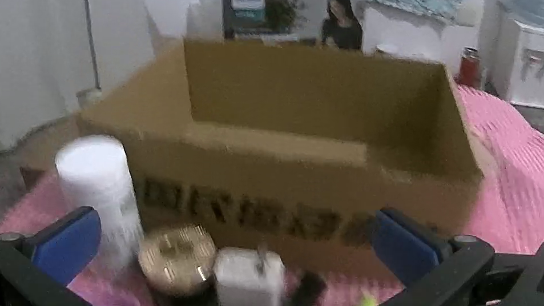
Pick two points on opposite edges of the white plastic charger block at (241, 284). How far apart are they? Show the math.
Actual size ≈ 4.6 cm
Endpoints: (216, 282), (284, 289)
Size in pixels = sqrt((284 - 216)^2 + (289 - 282)^2) = 68 px
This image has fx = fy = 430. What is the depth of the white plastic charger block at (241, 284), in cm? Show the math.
Distance from the camera = focal length * actual size / size in pixels = 430 * 4.6 / 68 = 29.1 cm
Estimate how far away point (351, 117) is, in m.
0.47
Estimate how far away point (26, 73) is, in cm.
134.2
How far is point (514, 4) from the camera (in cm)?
147.0
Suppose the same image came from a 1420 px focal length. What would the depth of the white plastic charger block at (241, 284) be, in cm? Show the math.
Distance from the camera = focal length * actual size / size in pixels = 1420 * 4.6 / 68 = 96.1 cm
